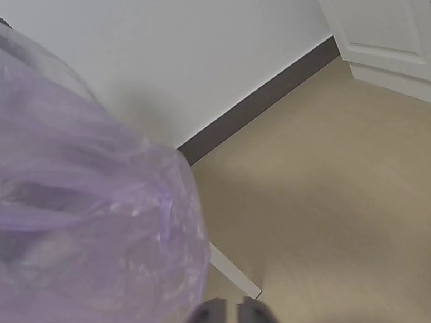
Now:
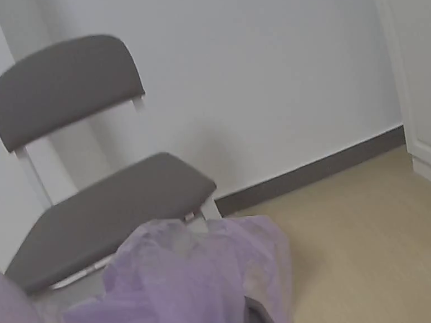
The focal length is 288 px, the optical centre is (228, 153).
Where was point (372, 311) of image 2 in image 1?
[349, 231]
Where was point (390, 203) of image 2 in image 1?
[338, 116]
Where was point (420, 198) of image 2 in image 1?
[368, 103]
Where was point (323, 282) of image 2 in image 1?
[290, 215]
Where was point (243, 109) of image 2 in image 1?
[159, 59]
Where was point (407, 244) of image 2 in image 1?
[366, 152]
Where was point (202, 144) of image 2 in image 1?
[127, 109]
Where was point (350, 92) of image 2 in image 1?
[269, 13]
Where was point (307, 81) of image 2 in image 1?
[220, 12]
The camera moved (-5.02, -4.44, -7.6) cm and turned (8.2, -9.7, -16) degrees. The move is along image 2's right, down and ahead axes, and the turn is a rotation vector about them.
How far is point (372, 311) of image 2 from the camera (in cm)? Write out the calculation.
In image 1: (349, 231)
Lens distortion: too large to triangulate
Depth by eye ≈ 55.4 cm
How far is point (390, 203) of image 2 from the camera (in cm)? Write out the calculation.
In image 1: (338, 116)
Lens distortion: too large to triangulate
Depth by eye ≈ 85.4 cm
